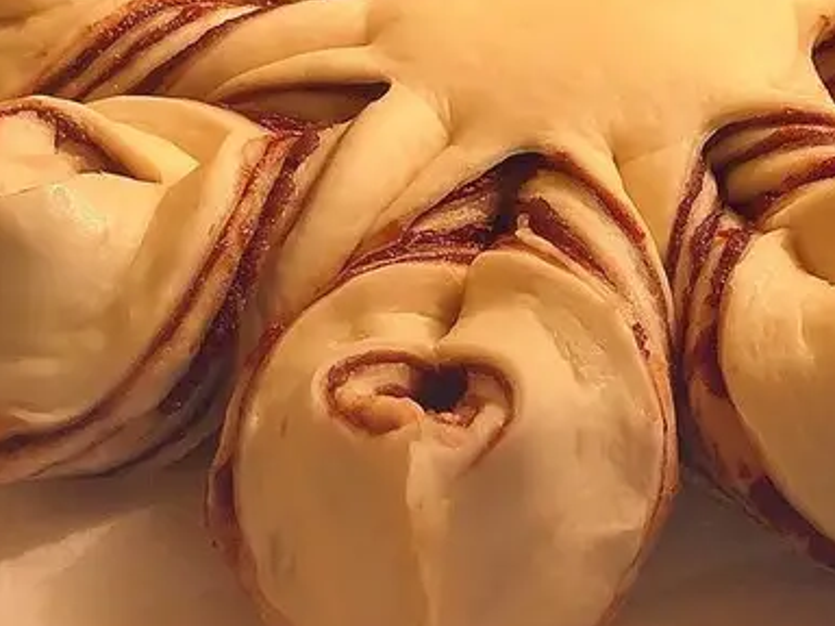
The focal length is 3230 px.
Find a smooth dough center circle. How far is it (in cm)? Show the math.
Position in the image: (592, 29)
Edges: (375, 24), (796, 29)
Size in pixels = √((796 - 375)² + (29 - 24)²) = 421 px
Physical size ≈ 7.1 cm
Distance from the camera = focal length × physical size / size in pixels = 3230 × 7.1 / 421 = 54.5 cm
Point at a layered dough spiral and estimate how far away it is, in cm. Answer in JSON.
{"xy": [603, 181], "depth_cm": 51.6}
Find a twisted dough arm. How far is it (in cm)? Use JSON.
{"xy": [35, 14], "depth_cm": 55.7}
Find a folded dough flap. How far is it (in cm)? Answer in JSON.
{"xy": [459, 446], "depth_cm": 46.8}
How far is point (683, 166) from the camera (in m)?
0.523
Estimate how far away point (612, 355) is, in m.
0.486
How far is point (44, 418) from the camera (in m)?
0.504
